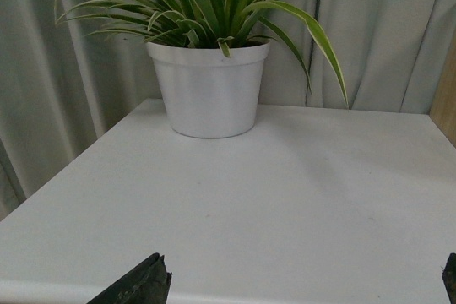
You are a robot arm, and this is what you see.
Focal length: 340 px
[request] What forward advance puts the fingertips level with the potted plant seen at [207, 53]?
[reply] Looks like 0.390 m.
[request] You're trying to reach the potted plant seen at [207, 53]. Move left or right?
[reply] That's left.
